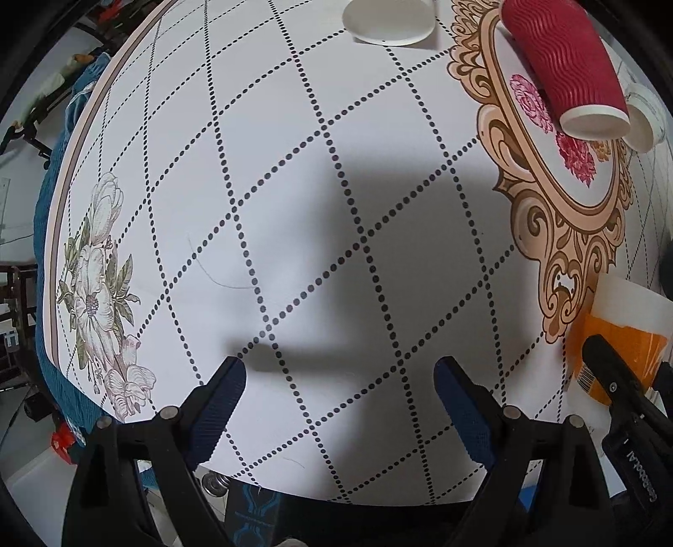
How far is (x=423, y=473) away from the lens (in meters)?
0.134

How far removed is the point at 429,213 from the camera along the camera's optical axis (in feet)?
0.396

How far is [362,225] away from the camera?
0.402 ft

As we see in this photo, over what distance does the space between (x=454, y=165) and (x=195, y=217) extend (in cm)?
14.5

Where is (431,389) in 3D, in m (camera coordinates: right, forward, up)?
(0.052, 0.128, -0.057)

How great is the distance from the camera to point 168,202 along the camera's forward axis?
0.125 m

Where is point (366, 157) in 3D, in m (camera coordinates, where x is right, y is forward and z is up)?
(0.014, 0.119, 0.065)

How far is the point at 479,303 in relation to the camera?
0.405 ft

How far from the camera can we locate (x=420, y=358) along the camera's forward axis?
12.7 cm

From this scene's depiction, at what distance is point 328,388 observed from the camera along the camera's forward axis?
0.427 feet

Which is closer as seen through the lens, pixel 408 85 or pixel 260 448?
pixel 408 85

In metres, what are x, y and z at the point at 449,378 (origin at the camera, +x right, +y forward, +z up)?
(0.045, 0.094, -0.038)

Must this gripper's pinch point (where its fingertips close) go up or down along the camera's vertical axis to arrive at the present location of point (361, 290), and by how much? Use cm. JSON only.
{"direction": "up", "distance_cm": 3.2}

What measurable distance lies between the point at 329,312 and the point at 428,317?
5.0 cm

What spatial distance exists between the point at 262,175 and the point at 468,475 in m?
0.239

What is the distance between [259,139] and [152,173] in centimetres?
7.8

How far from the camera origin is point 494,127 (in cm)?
11.4

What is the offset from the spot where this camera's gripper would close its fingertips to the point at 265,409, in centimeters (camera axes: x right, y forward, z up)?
(-4.2, 0.2, -3.7)

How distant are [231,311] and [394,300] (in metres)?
0.085

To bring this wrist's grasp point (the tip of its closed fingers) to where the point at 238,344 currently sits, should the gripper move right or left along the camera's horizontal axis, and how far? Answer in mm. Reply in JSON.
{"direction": "left", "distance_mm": 54}

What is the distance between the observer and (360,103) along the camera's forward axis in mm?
116

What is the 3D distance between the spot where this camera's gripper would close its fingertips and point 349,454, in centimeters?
6.9
